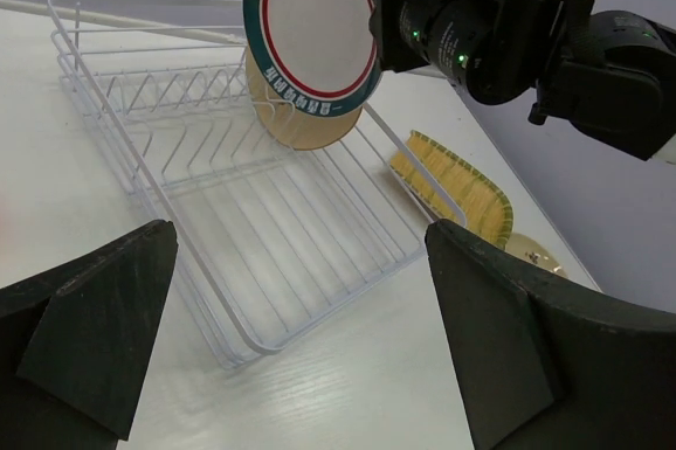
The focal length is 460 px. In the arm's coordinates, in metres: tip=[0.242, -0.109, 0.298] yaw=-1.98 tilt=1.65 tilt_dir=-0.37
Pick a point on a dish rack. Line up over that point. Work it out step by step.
Dish rack: at (288, 233)
Where the gripper would land: (143, 445)
Offset right in the image ≈ 0.107 m
Offset up in the image ≈ 0.232 m
Image right, in the arm's axes = (cos(yaw), sin(yaw)) = (cos(-1.98), sin(-1.98)) = (-0.398, -0.917)
Image up, in the arm's axes = (-sin(yaw), cos(yaw)) = (0.917, -0.398)
Move = offset right * image right + offset up * image up = 0.107 * (-0.398, -0.917) + 0.232 * (0.917, -0.398) = (0.170, -0.190) m
Goal = tip + move = (0.242, -0.109) + (0.170, -0.190) = (0.412, -0.299) m
Distance to move = sqrt(0.170^2 + (-0.190)^2) = 0.255 m
Already lined up (within 0.02 m)? 0.255 >= 0.02, so no
